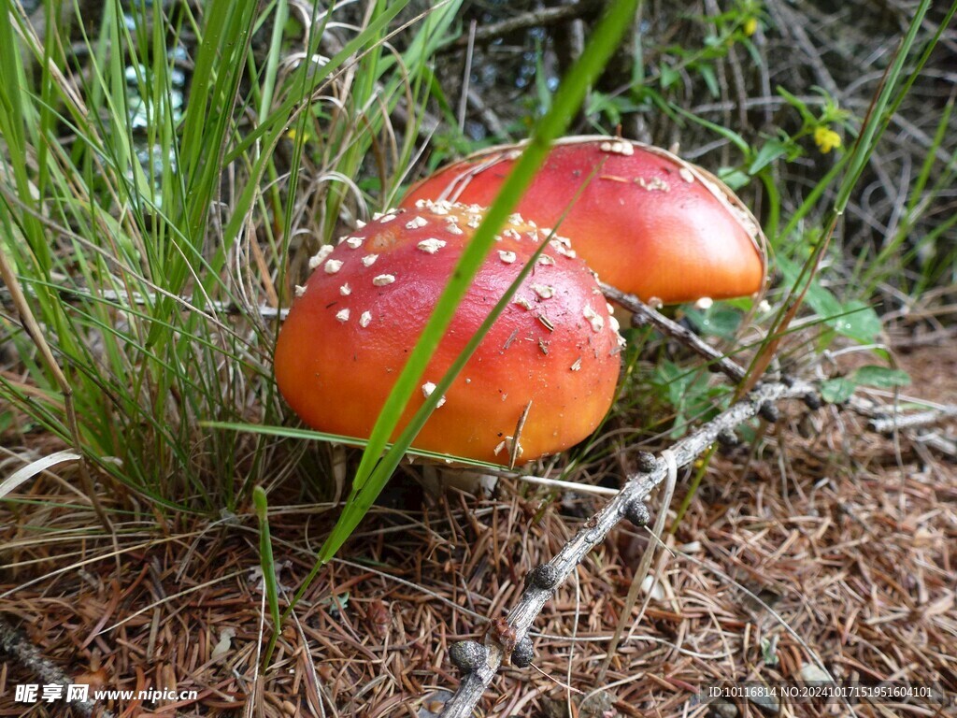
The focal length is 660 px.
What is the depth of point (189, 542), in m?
0.308
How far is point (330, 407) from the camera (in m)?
0.273
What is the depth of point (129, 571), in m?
0.295
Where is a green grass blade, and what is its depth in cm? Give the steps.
Pixel: (266, 565)
Edges: (261, 486), (268, 665)
Apparent size = sqrt((268 - 261)^2 + (665 - 486)^2) = 179 px
Physical size ≈ 5.5 cm
Distance from the camera = focal length * physical size / apparent size = 660 * 5.5 / 179 = 20.3 cm
